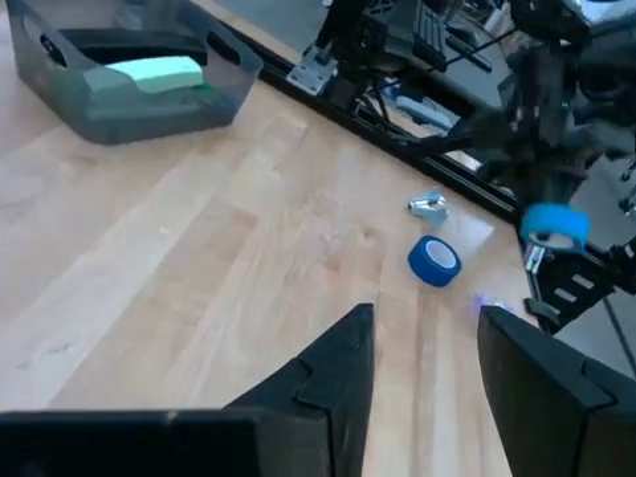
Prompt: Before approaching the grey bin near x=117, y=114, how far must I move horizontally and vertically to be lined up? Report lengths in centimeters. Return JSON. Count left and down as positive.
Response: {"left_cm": 24.4, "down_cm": -3.4}

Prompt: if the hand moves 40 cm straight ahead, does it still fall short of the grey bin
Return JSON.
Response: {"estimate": false}

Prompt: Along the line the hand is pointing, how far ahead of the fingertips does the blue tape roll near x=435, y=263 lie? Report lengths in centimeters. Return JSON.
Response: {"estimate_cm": 35.6}

